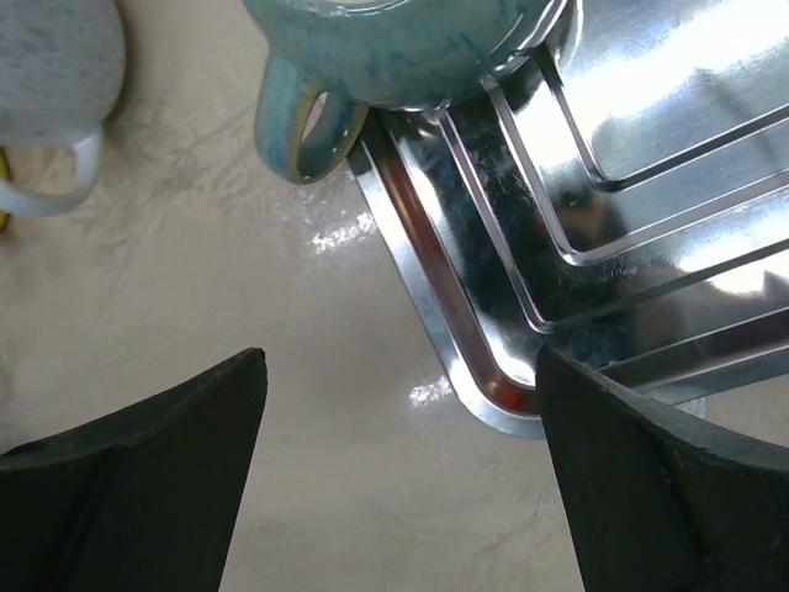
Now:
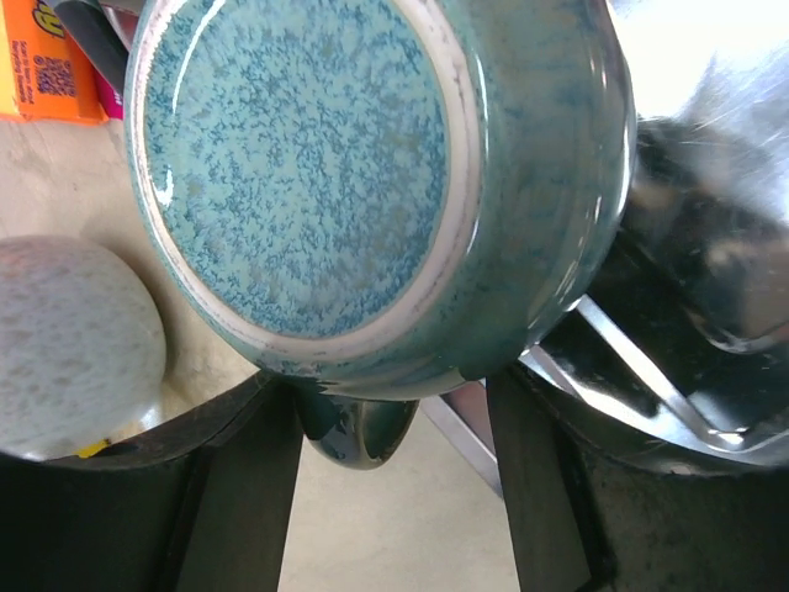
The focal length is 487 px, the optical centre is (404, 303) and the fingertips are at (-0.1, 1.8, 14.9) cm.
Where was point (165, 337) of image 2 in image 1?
[125, 74]
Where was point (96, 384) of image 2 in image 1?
[56, 70]
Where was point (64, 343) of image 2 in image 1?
[39, 11]
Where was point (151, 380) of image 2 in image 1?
[102, 103]
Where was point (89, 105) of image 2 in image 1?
out of view
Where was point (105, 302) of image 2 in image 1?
[85, 1]
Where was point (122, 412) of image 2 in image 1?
[65, 120]
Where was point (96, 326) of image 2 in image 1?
[72, 14]
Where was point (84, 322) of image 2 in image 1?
[61, 5]
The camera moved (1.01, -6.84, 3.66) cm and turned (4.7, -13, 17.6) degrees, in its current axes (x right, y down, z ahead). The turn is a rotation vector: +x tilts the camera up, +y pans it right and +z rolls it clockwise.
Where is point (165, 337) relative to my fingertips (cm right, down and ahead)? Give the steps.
In image 1: (125, 74)
Lens distortion: small
With the camera's turn undone = (125, 74) rotated by (-4.7, 13, -17.6) degrees = (219, 208)
Parallax in y = 208 - 337 = -129 px
Pixels from centre = 208 - 303 = -95 px
Depth = (focal length * move down - pixels from centre * move ahead) / parallax = (487 * (-6.84) - (-95) * 3.66) / (-129) = (-3331.08 - (-347.7)) / (-129) = -2983.38 / (-129) = 23.1 cm
Right of the camera = (x - centre x) * depth / focal length = (165 - 404) * 23.1 / 487 = -11.3 cm
Down from the camera = (y - centre y) * depth / focal length = (337 - 303) * 23.1 / 487 = 1.6 cm
From the fingertips = (right, down, depth) - fingertips = (-11.3, 1.6, 23.1) - (-0.1, 1.8, 14.9) = (-11.2, -0.2, 8.2) cm
Between the fingers? no
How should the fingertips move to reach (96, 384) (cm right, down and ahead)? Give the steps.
In image 1: (56, 70)
Lens distortion: small
With the camera's turn undone = (56, 70) rotated by (-4.7, 13, -17.6) degrees = (168, 225)
Parallax in y = 225 - 384 = -159 px
Pixels from centre = 225 - 303 = -78 px
Depth = (focal length * move down - pixels from centre * move ahead) / parallax = (487 * (-6.84) - (-78) * 3.66) / (-159) = (-3331.08 - (-285.48)) / (-159) = -3045.6 / (-159) = 19.2 cm
Right of the camera = (x - centre x) * depth / focal length = (96 - 404) * 19.2 / 487 = -12.1 cm
Down from the camera = (y - centre y) * depth / focal length = (384 - 303) * 19.2 / 487 = 3.2 cm
From the fingertips = (right, down, depth) - fingertips = (-12.1, 3.2, 19.2) - (-0.1, 1.8, 14.9) = (-12.0, 1.4, 4.3) cm
Between the fingers? no
